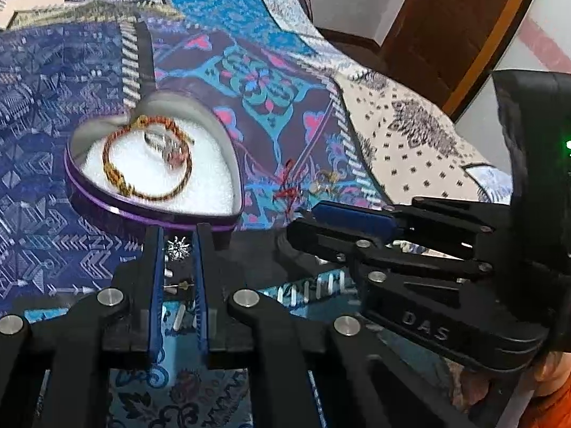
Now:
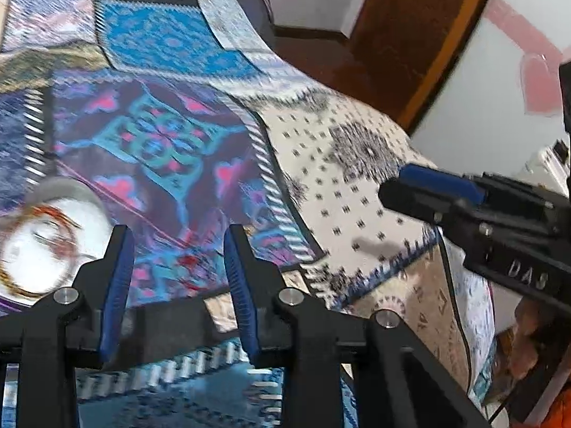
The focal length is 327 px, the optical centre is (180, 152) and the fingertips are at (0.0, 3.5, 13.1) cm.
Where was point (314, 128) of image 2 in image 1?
[379, 100]
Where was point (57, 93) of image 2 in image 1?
[150, 27]
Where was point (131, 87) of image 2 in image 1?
[219, 35]
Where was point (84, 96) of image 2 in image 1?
[178, 34]
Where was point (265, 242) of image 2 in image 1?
[346, 190]
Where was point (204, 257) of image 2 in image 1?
[299, 194]
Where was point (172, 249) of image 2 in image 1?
[269, 183]
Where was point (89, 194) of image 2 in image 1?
[203, 112]
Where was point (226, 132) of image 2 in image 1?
[309, 87]
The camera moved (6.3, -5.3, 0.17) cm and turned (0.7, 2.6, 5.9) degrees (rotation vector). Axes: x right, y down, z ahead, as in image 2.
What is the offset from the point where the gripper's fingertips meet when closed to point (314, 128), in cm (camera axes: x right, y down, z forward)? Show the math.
Match in image 1: (379, 100)
Lens distortion: too large to triangulate
Depth by eye ≈ 34.0 cm
Right of the camera ≈ 14.8 cm
Down from the camera ≈ -2.7 cm
From the fingertips = (right, down, depth) - fingertips = (14.8, -2.7, 34.0) - (0.0, 3.5, 13.1) = (14.8, -6.2, 20.9) cm
Between the fingers? no
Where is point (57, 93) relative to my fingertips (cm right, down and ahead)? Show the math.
Match in image 1: (150, 27)
Lens distortion: too large to triangulate
Depth by eye ≈ 28.8 cm
Right of the camera ≈ -11.6 cm
Down from the camera ≈ -5.6 cm
From the fingertips = (right, down, depth) - fingertips = (-11.6, -5.6, 28.8) - (0.0, 3.5, 13.1) = (-11.6, -9.1, 15.7) cm
Between the fingers? no
